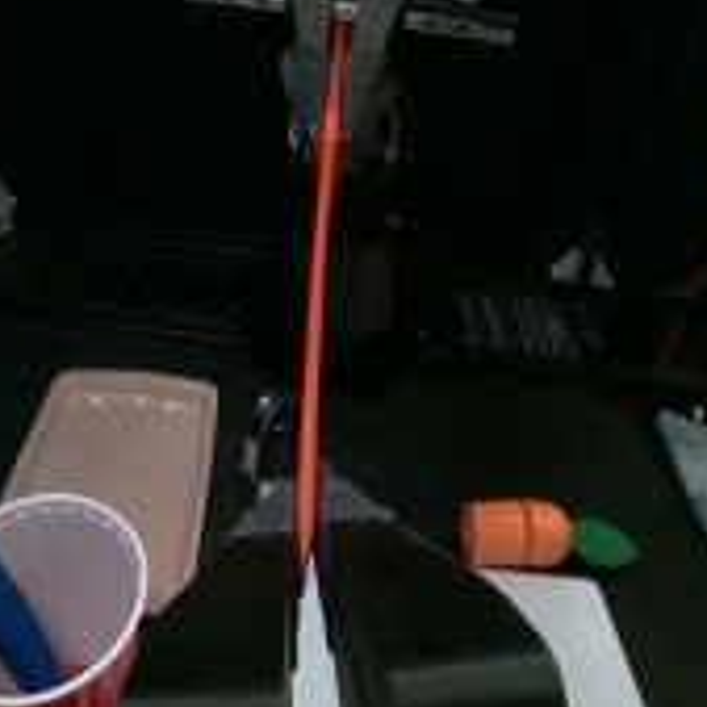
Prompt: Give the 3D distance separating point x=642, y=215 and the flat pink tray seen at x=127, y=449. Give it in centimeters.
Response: Best guess: 69.3cm.

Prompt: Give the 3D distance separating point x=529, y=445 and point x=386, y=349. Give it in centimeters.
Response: Best guess: 16.4cm.

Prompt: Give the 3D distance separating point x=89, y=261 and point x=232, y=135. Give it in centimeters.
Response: Best guess: 22.6cm.

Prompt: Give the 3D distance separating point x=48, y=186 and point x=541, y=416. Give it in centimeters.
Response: Best guess: 66.6cm.

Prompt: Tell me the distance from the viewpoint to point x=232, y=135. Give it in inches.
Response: Depth: 33.3in.

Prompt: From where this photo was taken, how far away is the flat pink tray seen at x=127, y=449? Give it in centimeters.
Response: Around 55.0cm.

